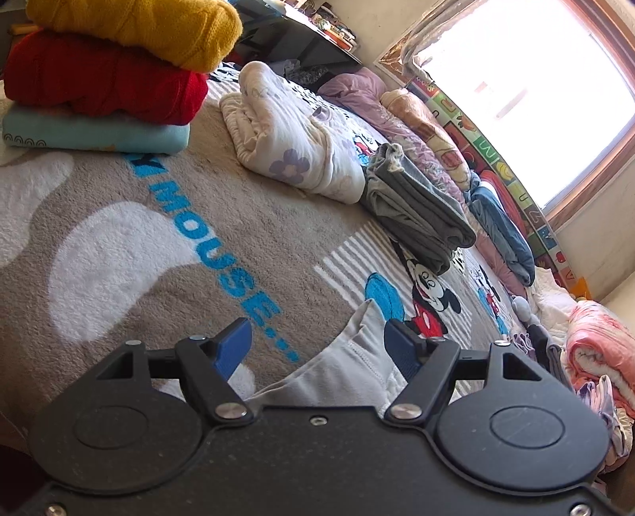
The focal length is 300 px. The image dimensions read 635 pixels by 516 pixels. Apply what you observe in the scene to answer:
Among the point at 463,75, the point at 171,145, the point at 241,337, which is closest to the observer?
the point at 241,337

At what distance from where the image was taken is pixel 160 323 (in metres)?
0.16

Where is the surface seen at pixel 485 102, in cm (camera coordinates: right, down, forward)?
(101.1, -93.5, 141.5)

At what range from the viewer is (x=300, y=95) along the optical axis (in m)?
0.76

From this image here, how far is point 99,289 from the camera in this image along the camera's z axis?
143 mm

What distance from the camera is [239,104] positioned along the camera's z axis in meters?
0.36

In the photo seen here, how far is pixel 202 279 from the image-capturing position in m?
0.20

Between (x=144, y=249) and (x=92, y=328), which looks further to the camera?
(x=144, y=249)

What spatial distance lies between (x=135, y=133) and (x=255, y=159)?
141 mm

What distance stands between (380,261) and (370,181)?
0.14m

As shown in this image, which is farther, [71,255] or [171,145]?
[171,145]

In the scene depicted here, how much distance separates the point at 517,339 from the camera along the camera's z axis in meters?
0.56

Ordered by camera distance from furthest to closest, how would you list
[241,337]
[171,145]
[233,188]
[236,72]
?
[236,72], [233,188], [171,145], [241,337]

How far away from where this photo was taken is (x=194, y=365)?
7.8 centimetres

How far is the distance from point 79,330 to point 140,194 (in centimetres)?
12.2

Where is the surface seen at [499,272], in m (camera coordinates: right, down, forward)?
(0.832, 0.077, 1.183)

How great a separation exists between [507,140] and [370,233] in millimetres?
1632

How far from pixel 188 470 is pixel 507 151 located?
2.00 metres

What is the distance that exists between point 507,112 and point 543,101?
0.28m

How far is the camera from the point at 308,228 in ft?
1.13

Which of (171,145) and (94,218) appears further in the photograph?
(171,145)

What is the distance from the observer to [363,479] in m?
0.04

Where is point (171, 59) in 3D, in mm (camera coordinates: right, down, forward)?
(-108, -144, 162)
